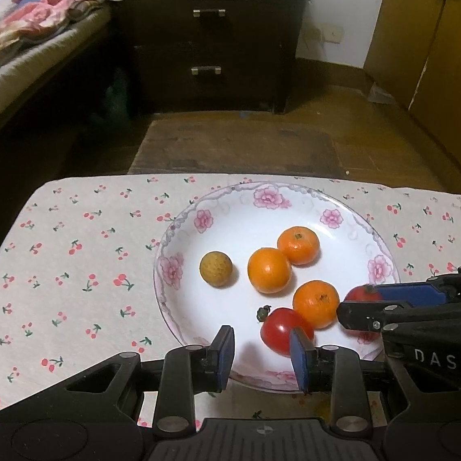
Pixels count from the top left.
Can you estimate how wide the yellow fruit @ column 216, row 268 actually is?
about 2.5 centimetres

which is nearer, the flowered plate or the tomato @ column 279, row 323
the tomato

